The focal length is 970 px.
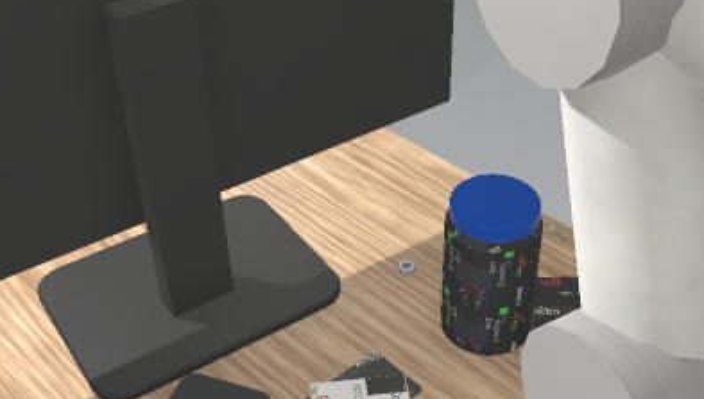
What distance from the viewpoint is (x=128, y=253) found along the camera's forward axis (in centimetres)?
85.1

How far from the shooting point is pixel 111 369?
2.443 ft

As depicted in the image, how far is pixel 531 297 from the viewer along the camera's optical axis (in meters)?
0.735

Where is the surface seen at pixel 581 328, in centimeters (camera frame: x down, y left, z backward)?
(6.2, -11.0, -46.9)

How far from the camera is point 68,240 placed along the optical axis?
72.1 cm

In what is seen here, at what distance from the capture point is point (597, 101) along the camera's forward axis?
0.419 metres

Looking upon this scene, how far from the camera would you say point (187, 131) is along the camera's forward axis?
2.288 feet

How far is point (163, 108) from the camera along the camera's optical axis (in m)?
0.676

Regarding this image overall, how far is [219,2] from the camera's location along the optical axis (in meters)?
0.688

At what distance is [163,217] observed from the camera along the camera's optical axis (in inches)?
28.61
